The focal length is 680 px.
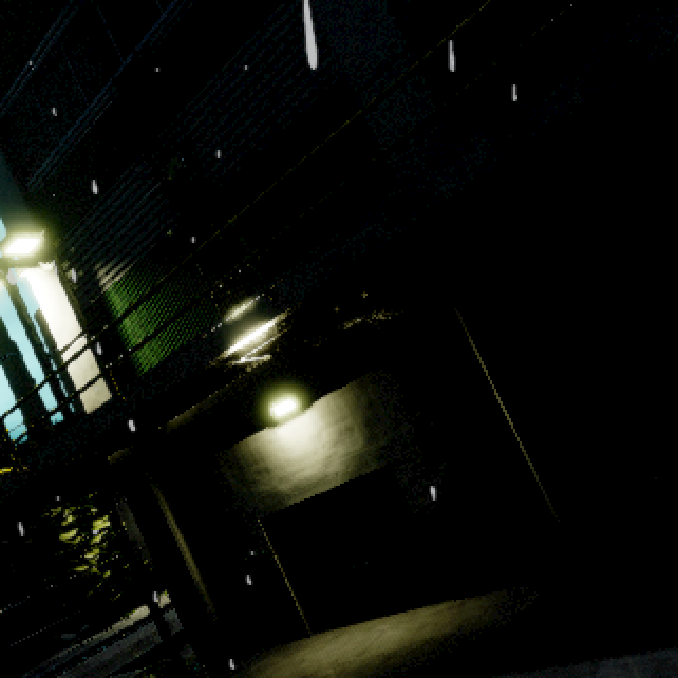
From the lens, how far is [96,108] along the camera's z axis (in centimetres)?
1337

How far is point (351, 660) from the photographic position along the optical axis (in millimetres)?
9538

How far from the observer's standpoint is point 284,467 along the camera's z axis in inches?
470

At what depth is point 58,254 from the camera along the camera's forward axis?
46.7ft

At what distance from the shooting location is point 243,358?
10.5 meters

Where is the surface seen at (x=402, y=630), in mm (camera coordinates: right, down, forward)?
(952, 4533, 10076)

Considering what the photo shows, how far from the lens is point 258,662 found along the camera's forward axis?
1154cm

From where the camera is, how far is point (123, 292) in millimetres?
13434

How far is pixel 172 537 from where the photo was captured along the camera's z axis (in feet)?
42.9

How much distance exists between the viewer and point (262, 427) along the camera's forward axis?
1209 centimetres
